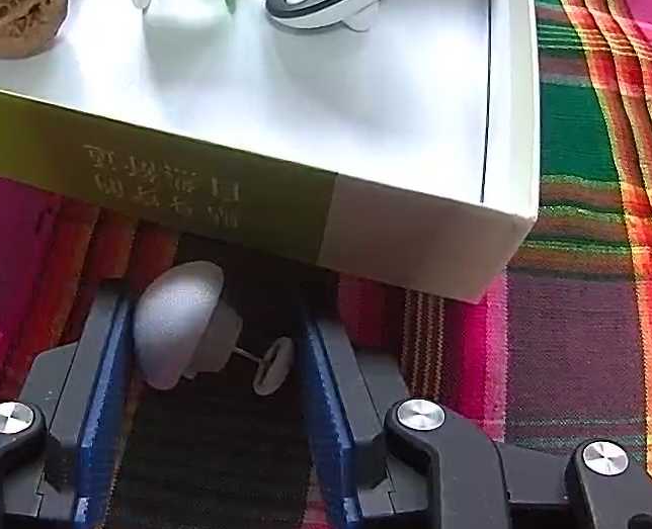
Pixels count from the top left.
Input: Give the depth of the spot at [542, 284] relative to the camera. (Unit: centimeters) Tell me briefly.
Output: Looking through the camera, the spot at [542, 284] is about 14.4 centimetres away.
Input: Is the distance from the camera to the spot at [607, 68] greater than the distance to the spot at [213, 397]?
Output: Yes.
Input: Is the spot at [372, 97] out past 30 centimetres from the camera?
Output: No.
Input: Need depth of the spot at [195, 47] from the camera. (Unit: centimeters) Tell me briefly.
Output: The camera sees the spot at [195, 47] at a depth of 16.7 centimetres.
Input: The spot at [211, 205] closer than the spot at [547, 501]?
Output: No.
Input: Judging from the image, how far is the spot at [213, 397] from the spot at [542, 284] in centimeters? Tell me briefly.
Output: The 3D distance between the spot at [213, 397] and the spot at [542, 284] comes to 7.9 centimetres.
